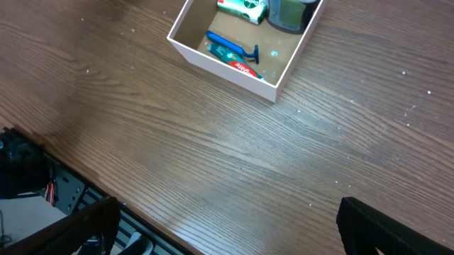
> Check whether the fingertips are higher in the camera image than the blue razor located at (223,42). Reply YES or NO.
NO
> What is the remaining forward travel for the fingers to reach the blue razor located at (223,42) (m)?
0.373 m
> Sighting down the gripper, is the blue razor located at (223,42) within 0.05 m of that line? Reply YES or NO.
YES
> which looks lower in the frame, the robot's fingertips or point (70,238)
point (70,238)
